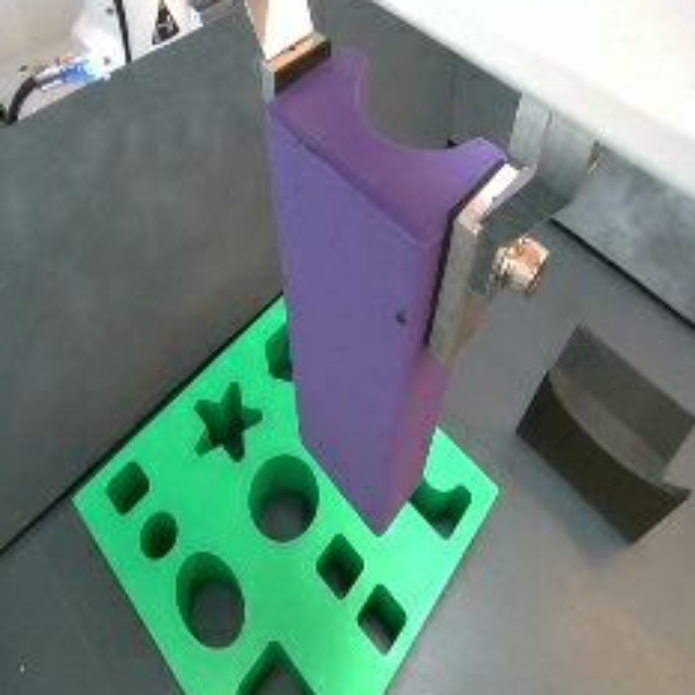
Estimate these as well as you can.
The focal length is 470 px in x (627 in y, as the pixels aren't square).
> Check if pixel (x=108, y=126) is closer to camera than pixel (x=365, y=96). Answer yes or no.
no
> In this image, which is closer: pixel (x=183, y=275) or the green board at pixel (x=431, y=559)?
the green board at pixel (x=431, y=559)
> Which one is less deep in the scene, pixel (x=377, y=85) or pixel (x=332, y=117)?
pixel (x=332, y=117)
